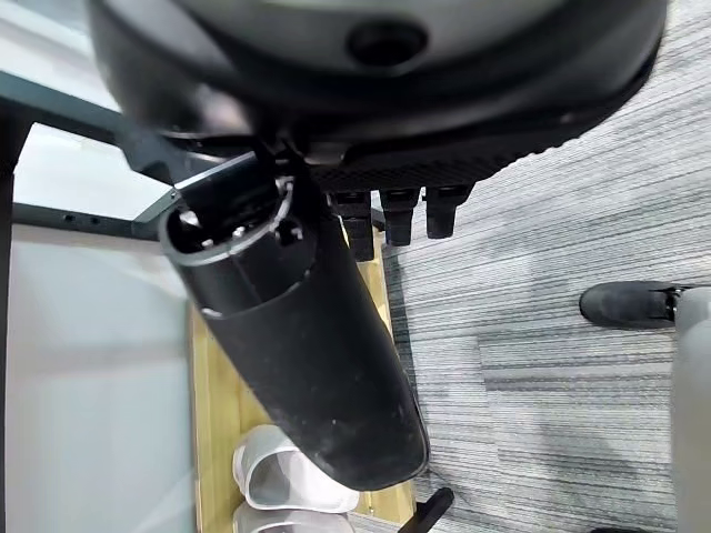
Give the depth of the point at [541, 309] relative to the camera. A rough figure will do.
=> about 57 cm
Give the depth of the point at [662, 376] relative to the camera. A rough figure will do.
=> about 47 cm
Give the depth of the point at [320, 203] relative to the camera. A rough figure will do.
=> about 7 cm
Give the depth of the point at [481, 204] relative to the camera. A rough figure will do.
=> about 65 cm
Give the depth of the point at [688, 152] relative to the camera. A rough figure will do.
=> about 47 cm
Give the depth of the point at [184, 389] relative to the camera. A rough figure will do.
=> about 57 cm
